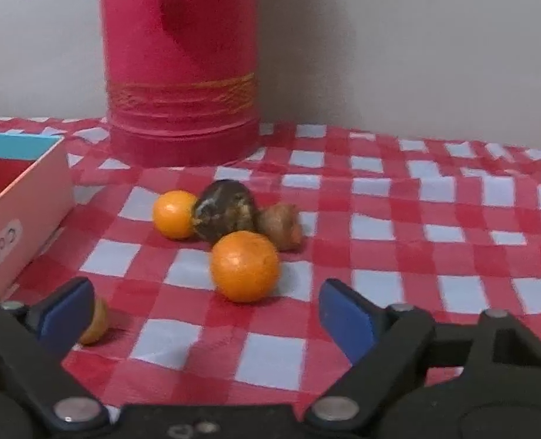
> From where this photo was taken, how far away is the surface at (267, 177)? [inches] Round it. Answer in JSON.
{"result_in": 14}
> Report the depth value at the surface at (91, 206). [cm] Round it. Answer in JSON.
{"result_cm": 31}
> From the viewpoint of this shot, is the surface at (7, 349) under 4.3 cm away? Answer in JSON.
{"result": false}
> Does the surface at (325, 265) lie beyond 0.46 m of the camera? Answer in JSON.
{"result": false}
